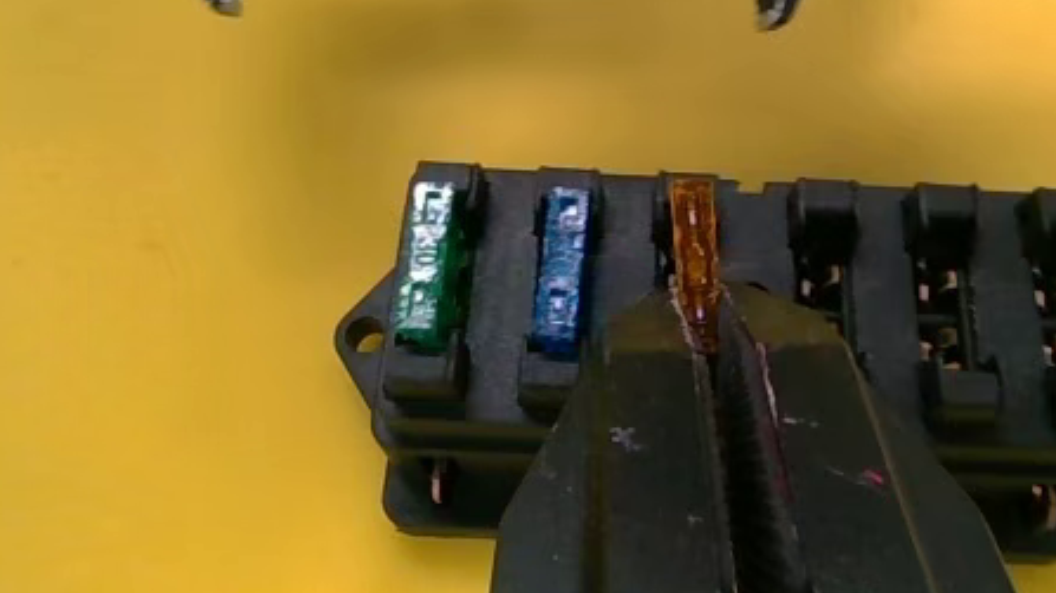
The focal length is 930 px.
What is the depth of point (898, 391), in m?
0.113
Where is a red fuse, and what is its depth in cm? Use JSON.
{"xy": [693, 204], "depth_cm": 11.6}
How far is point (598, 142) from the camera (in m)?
0.157
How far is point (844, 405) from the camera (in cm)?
7.2
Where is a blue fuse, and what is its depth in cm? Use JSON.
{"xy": [565, 204], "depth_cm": 12.0}
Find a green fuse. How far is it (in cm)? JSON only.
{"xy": [424, 320], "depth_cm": 11.0}
